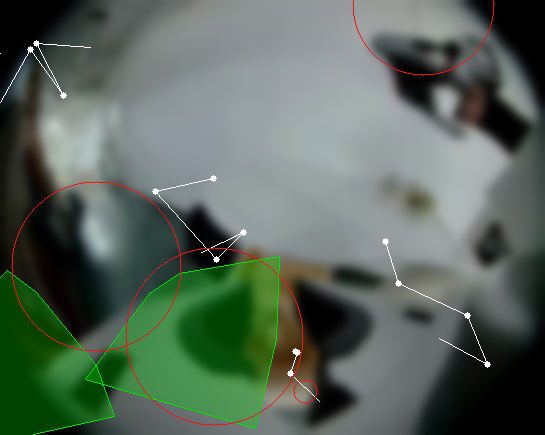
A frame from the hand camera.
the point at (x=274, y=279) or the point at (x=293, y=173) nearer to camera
The point at (x=274, y=279)
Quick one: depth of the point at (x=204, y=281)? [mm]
847 mm
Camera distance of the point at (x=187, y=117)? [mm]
676 mm
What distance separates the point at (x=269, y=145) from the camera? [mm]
651 mm
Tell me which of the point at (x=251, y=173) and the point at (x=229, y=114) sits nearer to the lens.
The point at (x=251, y=173)
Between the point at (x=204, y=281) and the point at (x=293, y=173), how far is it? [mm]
963 mm
